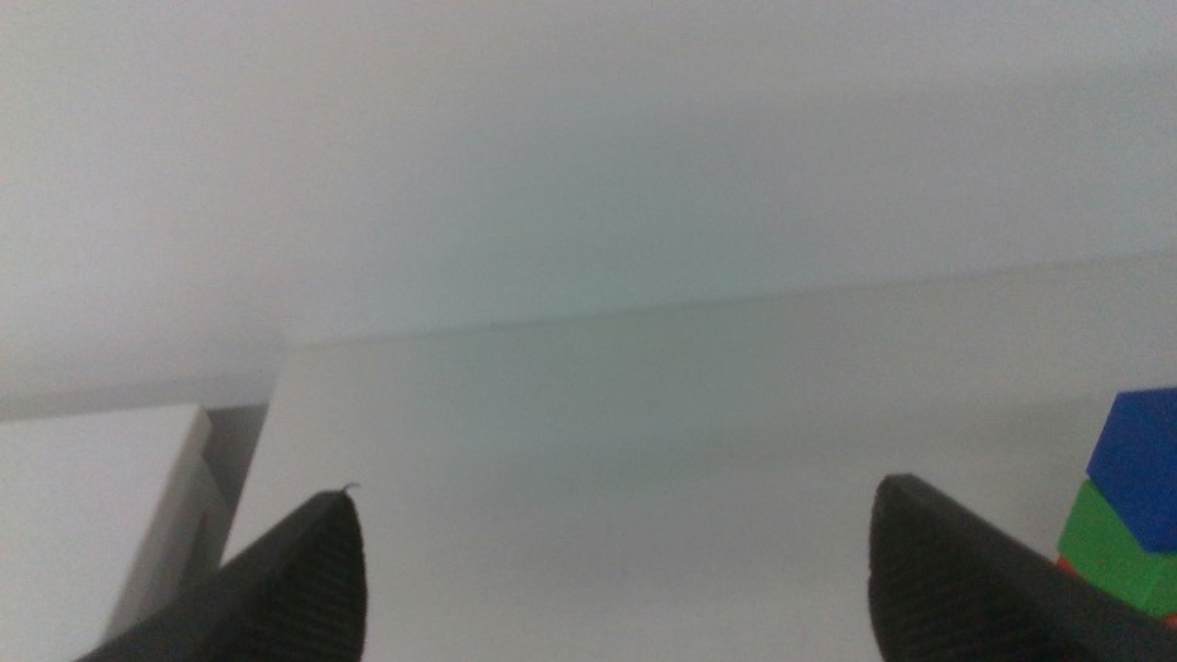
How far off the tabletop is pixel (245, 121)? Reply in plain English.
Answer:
Its height is 0.201m.
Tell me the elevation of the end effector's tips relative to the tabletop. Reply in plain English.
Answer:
The tips are 0.325m up.
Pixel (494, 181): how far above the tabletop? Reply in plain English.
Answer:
It's 0.134m up.
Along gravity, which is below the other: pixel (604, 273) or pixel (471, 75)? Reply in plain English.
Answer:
Pixel (604, 273) is lower.
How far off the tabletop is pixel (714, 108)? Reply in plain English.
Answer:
It's 0.171m up.
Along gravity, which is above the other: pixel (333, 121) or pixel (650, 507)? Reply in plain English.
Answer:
Pixel (333, 121) is higher.
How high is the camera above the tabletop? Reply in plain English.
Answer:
It's 0.420m up.
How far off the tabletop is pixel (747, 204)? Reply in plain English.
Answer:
It's 0.088m up.
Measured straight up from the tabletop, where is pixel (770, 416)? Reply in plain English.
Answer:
It's 0.000m up.
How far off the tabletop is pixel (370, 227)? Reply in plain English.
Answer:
Its height is 0.107m.
